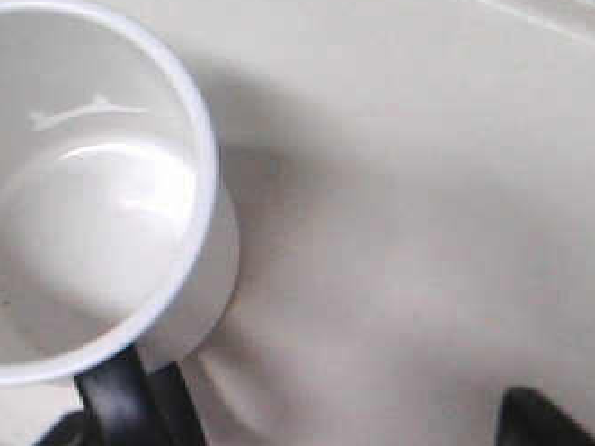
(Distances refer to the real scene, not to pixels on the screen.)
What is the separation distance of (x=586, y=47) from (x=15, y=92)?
18.6 centimetres

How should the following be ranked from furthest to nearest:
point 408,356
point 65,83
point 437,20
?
point 437,20 → point 408,356 → point 65,83

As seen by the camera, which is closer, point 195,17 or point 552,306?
point 552,306

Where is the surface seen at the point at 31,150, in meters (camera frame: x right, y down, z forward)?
(-0.085, -0.023, 0.283)

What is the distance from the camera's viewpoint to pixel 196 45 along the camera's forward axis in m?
0.307

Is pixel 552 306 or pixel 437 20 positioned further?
pixel 437 20

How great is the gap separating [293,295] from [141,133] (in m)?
0.072

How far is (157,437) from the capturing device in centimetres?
20.5

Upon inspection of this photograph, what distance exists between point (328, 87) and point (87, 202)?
0.294ft

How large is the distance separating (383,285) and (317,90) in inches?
2.77

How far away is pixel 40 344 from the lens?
0.843 feet

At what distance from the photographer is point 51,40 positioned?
0.764 ft

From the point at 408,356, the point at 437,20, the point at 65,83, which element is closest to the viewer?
the point at 65,83

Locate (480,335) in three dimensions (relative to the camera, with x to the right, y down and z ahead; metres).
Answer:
(0.058, 0.035, 0.279)

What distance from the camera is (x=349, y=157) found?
11.60 inches

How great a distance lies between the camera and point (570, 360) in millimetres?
276

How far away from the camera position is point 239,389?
0.276 meters

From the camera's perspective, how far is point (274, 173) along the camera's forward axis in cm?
29.4

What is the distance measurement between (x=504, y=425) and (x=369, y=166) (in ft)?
0.622

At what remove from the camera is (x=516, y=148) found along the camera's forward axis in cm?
29.3

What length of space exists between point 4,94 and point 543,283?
173 mm

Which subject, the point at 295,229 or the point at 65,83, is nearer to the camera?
the point at 65,83

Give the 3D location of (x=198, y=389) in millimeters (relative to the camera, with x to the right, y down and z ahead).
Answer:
(-31, 52, 276)
